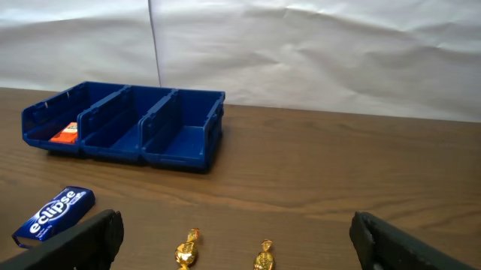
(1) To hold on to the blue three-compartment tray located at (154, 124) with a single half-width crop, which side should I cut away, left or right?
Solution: Right.
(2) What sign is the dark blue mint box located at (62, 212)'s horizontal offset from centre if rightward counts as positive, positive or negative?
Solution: Negative.
